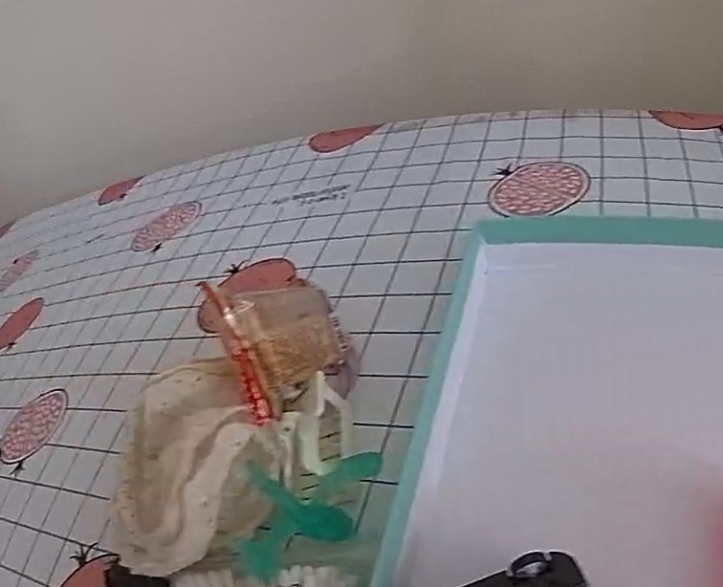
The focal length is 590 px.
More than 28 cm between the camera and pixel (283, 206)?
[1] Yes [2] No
1
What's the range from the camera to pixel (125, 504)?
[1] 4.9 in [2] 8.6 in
2
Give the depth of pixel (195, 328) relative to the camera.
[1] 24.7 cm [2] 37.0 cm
2
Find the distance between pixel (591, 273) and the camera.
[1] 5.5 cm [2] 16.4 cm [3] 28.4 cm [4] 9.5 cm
3
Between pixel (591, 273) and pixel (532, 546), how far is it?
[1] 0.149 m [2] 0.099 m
1
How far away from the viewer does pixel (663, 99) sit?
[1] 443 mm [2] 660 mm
1
